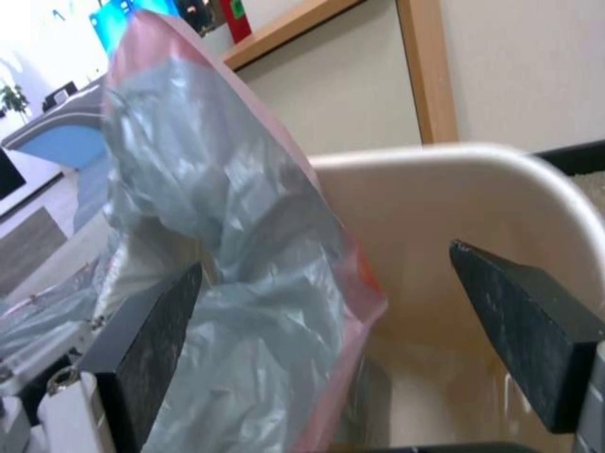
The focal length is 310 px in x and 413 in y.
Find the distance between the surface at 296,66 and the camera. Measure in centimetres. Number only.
39.8
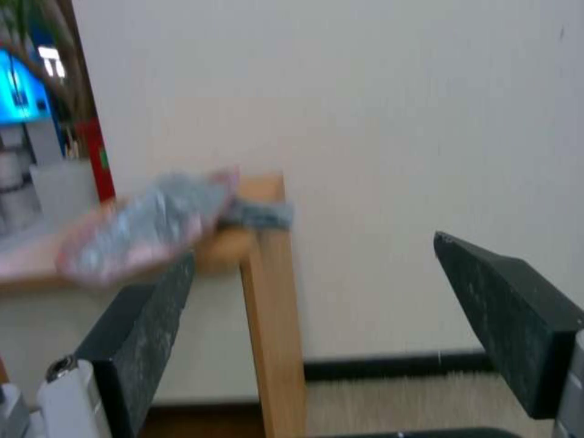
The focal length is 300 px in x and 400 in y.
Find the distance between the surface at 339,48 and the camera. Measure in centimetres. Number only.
62.3
